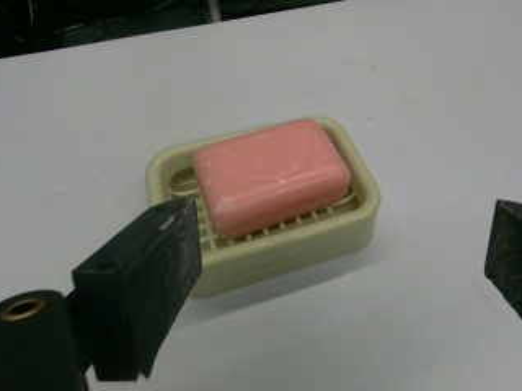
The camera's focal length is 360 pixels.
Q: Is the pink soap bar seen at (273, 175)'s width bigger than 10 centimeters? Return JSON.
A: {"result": false}
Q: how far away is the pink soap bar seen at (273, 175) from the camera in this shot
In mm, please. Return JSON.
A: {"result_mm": 183}
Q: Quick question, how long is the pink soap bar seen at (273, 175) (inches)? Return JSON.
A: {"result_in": 2.9}
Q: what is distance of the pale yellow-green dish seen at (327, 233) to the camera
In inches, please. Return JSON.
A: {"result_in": 7.2}
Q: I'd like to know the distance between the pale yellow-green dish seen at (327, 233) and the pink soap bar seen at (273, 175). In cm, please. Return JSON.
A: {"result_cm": 4.1}
